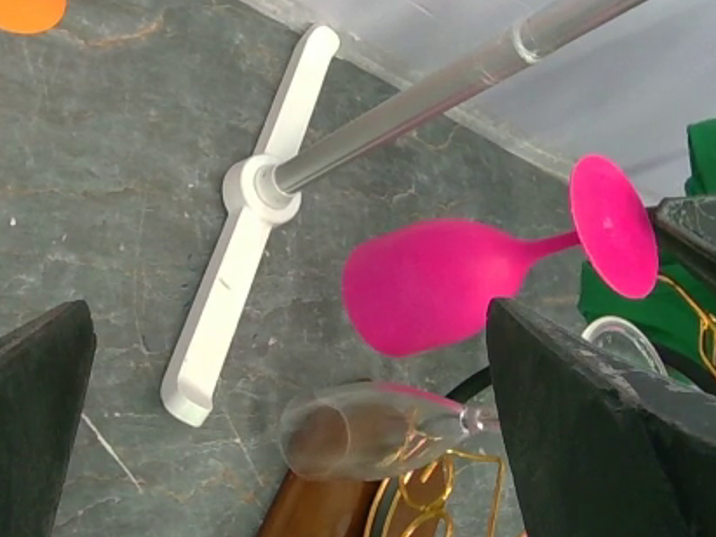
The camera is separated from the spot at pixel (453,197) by 70cm.
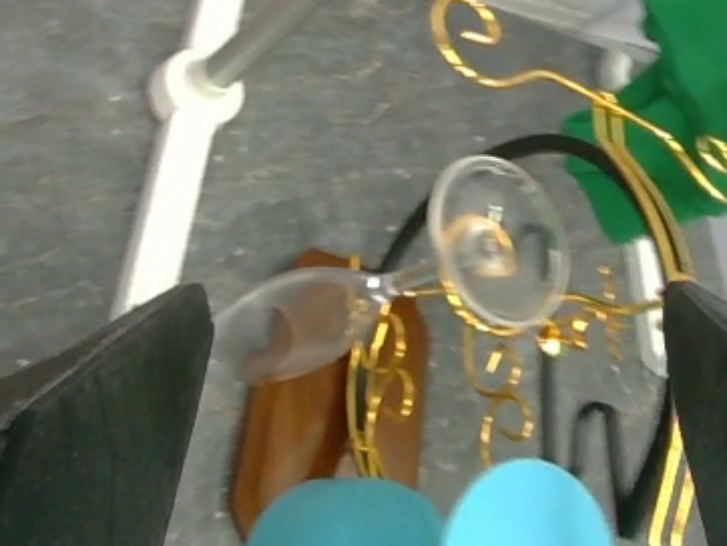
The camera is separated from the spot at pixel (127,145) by 53cm.
